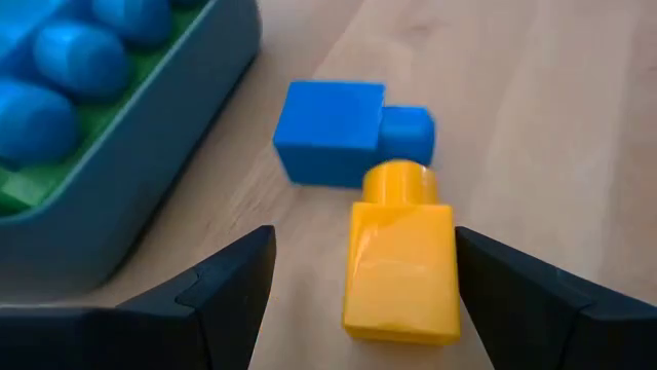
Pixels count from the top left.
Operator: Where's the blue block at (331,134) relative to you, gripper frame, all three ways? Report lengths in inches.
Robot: 0.4 inches to the left, 1.3 inches up, 1.0 inches forward
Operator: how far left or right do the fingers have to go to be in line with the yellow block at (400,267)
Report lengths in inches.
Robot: 0.4 inches to the right
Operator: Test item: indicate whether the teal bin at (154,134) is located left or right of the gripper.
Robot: left
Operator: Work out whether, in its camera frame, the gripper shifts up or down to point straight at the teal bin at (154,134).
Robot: up
